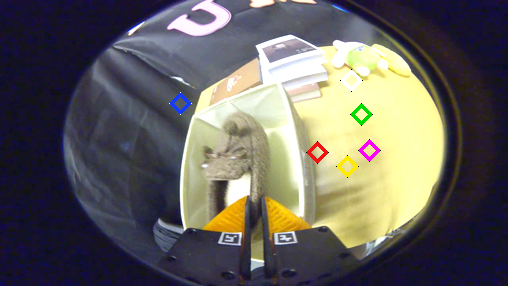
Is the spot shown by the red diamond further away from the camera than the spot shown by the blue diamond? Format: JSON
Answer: {"value": false}
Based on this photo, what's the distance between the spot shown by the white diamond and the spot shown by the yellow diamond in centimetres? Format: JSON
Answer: {"value_cm": 30.2}
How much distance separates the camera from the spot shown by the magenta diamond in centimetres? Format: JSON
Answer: {"value_cm": 20.8}
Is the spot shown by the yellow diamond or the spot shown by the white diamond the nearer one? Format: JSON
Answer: {"value": "spot shown by the yellow diamond"}
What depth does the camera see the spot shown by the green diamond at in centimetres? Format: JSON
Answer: {"value_cm": 23.6}
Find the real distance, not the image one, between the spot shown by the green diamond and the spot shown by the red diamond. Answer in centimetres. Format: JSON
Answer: {"value_cm": 16.5}
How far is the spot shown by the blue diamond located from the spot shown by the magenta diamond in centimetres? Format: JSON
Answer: {"value_cm": 89.8}
